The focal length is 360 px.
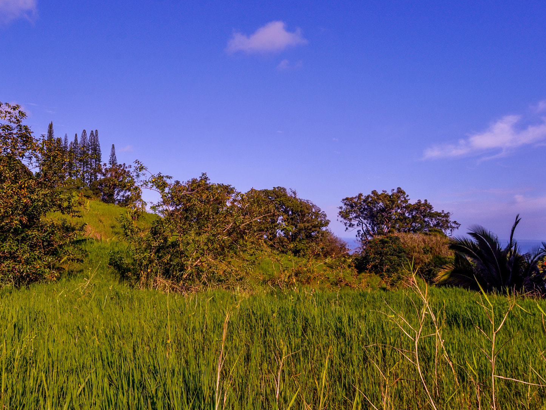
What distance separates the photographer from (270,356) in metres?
3.08

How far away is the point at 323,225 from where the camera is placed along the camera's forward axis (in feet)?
94.2

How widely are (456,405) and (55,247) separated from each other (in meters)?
9.14

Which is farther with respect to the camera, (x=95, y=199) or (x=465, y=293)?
(x=95, y=199)

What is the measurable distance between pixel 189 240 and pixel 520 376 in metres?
6.55

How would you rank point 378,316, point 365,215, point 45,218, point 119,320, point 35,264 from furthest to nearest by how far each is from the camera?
1. point 365,215
2. point 45,218
3. point 35,264
4. point 378,316
5. point 119,320

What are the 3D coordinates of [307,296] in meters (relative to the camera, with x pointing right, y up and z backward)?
(0.48, -1.34, -5.50)

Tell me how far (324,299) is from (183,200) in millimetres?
4945

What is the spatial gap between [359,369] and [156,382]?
1.53 m

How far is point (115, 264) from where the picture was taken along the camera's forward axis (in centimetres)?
964

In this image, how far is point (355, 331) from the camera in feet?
12.0

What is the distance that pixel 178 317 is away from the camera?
4003 mm

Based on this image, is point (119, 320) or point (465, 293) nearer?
point (119, 320)

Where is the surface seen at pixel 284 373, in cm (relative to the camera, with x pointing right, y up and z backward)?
(7, -123, -273)

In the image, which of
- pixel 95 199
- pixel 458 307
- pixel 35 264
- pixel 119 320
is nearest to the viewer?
pixel 119 320

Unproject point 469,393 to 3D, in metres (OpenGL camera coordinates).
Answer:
(1.14, -1.11, -2.34)

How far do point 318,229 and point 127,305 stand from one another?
79.1ft

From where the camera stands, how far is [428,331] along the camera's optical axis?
3.89m

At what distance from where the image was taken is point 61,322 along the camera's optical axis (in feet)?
12.0

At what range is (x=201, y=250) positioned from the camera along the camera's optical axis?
28.1 feet

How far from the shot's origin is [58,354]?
2.64 meters

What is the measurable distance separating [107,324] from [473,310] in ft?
15.3

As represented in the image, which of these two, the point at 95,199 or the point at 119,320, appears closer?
the point at 119,320
